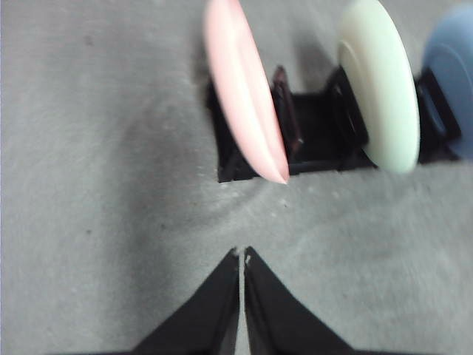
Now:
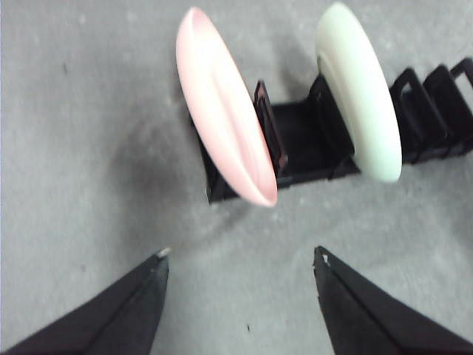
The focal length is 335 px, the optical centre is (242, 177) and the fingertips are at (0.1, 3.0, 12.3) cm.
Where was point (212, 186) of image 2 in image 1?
[223, 165]
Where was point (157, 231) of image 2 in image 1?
[165, 204]
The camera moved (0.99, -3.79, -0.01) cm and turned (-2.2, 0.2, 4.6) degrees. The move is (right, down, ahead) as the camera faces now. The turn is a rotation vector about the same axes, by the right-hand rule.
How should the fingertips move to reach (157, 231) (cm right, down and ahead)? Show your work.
In image 1: (165, 204)
Lens distortion: small
With the camera's turn undone = (165, 204) rotated by (2.2, -0.2, -4.6) degrees = (166, 197)
Parallax in y = 197 - 231 = -34 px
Pixels from centre = 197 - 177 = 20 px
Depth = (focal length * move down - pixels from centre * move ahead) / parallax = (335 * (-3.79) - 20 * (-0.01)) / (-34) = (-1269.65 - (-0.2)) / (-34) = -1269.45 / (-34) = 37.3 cm
Right of the camera = (x - centre x) * depth / focal length = (157 - 242) * 37.3 / 335 = -9.5 cm
Down from the camera = (y - centre y) * depth / focal length = (231 - 177) * 37.3 / 335 = 6.0 cm
Offset = (right, down, depth) - fingertips = (-9.5, 6.0, 37.3) - (0.1, 3.0, 12.3) = (-9.6, 3.0, 25.0) cm
Would the fingertips close on that exact spot? no
